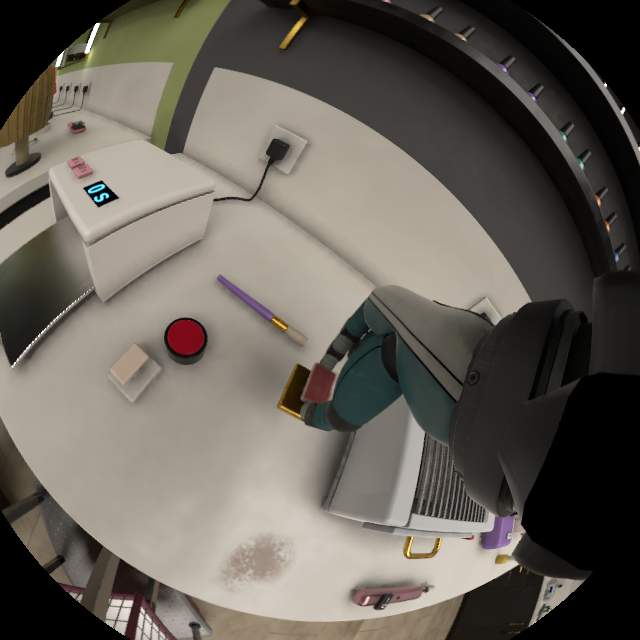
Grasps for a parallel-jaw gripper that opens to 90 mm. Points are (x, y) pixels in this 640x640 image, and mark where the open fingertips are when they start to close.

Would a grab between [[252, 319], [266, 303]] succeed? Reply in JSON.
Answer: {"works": true}

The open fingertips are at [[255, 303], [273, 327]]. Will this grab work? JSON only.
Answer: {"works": false, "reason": "too_narrow"}

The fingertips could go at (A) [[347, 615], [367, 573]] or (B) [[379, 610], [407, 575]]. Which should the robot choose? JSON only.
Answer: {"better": "B", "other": "off_balance"}

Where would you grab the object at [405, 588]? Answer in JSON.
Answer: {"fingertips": [[364, 615], [385, 575]]}

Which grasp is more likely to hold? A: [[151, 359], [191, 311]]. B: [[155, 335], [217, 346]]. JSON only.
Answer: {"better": "B", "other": "slips"}

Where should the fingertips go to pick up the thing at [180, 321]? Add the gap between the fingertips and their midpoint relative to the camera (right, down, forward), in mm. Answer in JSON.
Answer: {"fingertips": [[155, 342], [216, 345]], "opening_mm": 69, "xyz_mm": [-143, 26, 209]}

